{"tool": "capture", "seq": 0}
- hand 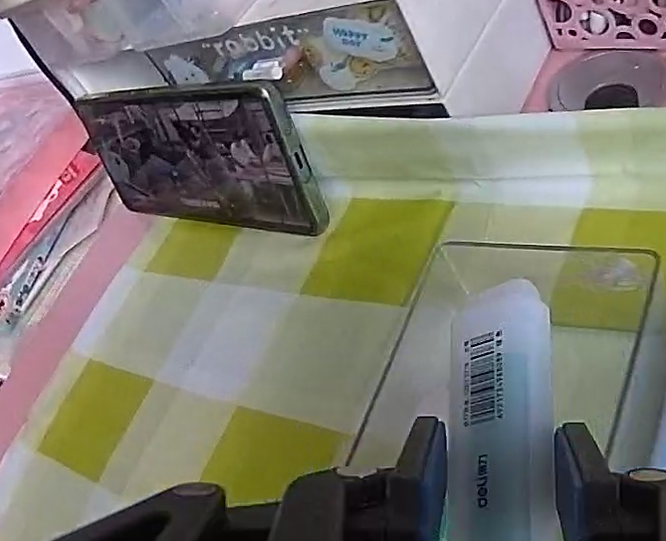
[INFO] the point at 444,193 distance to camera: 31 cm
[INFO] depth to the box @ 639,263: 24 cm
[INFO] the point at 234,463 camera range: 28 cm
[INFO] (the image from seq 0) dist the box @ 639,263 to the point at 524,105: 11 cm
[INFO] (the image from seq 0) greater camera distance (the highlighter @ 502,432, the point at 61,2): The point at 61,2
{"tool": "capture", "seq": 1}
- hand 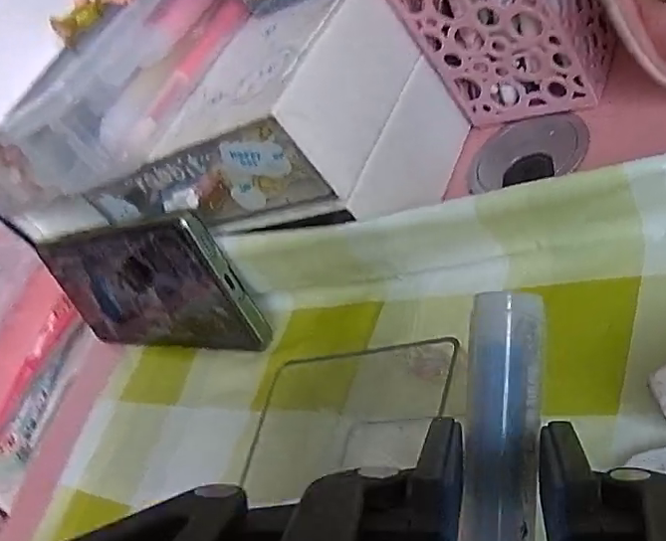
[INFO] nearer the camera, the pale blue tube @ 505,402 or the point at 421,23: The pale blue tube @ 505,402
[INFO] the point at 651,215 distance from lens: 24 cm
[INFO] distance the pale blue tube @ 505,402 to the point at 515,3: 20 cm
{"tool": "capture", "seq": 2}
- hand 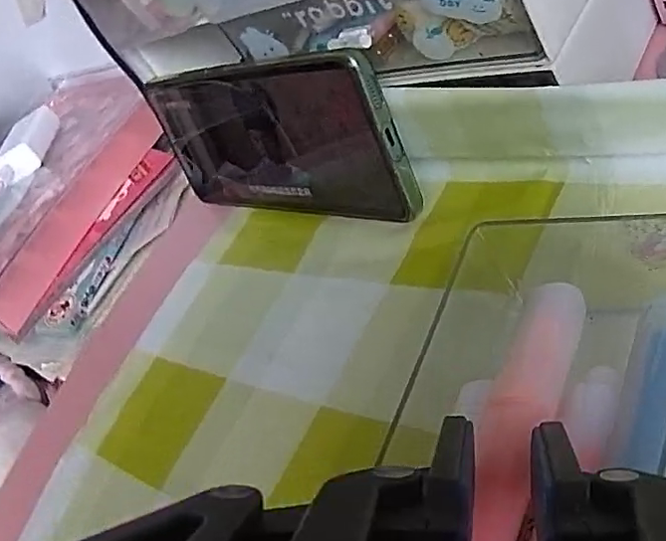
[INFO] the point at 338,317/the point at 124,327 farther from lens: The point at 124,327
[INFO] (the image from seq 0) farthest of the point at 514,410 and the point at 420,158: The point at 420,158
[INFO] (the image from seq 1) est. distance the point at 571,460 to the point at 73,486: 33 cm
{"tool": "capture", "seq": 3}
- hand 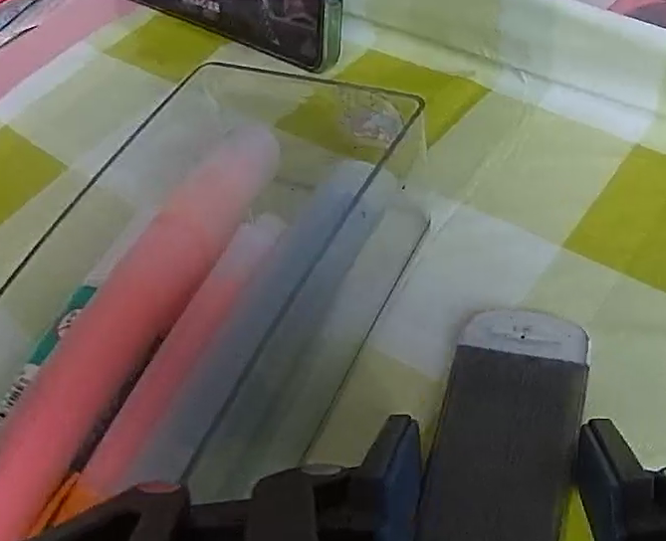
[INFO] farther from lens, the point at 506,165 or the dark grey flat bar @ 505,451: The point at 506,165
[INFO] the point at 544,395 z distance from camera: 14 cm
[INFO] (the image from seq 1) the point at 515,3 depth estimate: 28 cm
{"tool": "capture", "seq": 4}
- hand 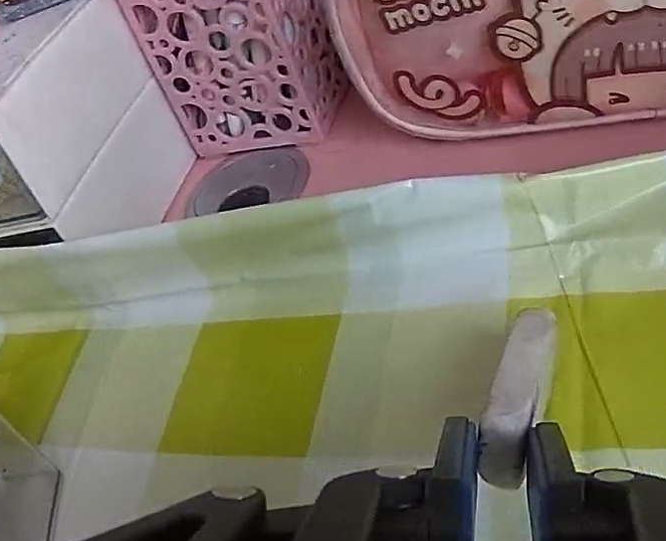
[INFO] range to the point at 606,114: 25 cm
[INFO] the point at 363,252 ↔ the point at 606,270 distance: 8 cm
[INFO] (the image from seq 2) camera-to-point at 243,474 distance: 26 cm
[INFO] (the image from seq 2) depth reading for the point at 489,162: 29 cm
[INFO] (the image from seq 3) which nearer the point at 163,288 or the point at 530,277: The point at 163,288
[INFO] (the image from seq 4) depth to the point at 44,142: 25 cm
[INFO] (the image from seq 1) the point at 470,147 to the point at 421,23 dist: 7 cm
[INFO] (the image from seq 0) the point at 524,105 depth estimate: 32 cm
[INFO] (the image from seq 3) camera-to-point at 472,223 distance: 21 cm
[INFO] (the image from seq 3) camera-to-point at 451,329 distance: 19 cm
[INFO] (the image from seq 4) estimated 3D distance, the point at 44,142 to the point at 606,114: 20 cm
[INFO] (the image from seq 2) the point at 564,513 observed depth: 9 cm
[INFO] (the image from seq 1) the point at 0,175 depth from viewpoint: 36 cm
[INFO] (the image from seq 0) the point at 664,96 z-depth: 29 cm
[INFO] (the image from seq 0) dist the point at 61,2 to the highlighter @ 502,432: 29 cm
